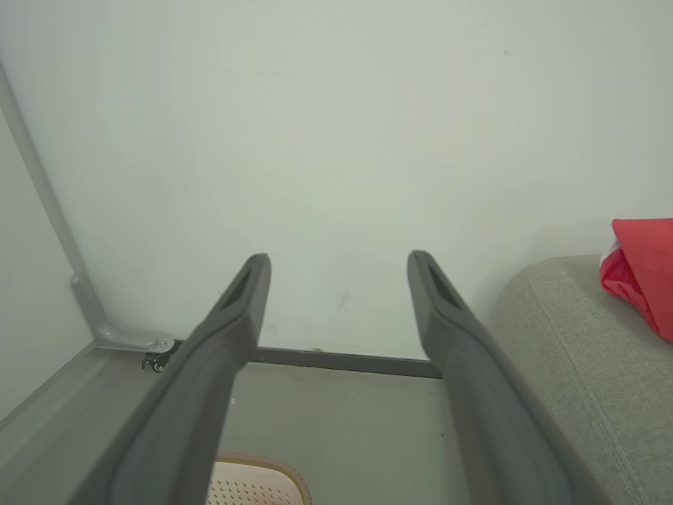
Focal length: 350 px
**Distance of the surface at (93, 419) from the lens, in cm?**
69.1 cm.

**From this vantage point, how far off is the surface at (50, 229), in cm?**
68.4 cm.

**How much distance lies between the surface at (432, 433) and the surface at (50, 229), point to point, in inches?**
33.9 in.

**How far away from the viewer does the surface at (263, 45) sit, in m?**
0.493 m.

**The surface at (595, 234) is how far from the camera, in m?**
0.536 m.

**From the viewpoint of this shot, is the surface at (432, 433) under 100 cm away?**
Yes.

